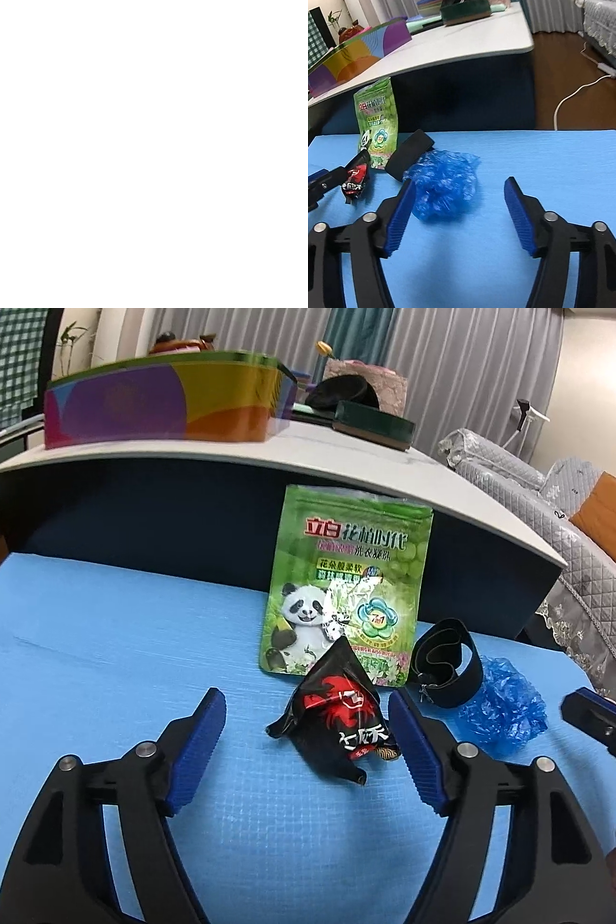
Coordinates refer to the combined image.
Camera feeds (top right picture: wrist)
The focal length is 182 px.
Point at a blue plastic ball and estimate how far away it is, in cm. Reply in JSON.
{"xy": [443, 183], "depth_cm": 14.6}
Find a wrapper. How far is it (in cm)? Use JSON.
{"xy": [356, 177], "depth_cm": 20.0}
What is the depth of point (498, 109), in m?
0.202
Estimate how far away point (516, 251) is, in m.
0.116
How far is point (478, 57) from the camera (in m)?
0.165
